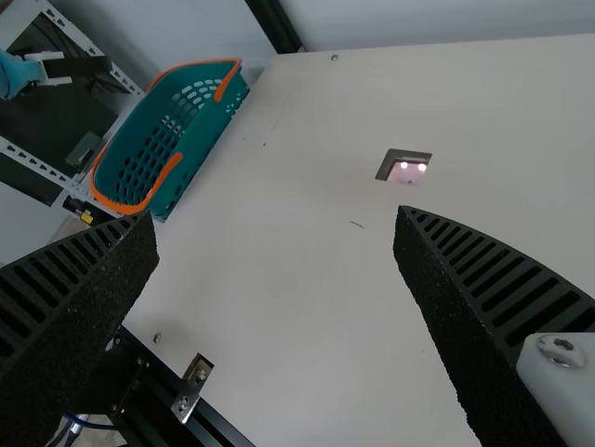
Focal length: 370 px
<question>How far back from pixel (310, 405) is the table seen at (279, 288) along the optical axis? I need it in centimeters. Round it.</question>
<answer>about 9cm</answer>
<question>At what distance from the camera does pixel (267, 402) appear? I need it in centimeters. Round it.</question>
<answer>about 42cm</answer>
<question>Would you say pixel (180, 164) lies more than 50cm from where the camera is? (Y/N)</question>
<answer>Y</answer>
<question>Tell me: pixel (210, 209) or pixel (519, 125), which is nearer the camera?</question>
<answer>pixel (519, 125)</answer>
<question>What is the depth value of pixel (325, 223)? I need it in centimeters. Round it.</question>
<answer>about 49cm</answer>
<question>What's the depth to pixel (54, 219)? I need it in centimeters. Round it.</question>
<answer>about 206cm</answer>
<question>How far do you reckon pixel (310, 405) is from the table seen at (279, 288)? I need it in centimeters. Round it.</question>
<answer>about 15cm</answer>
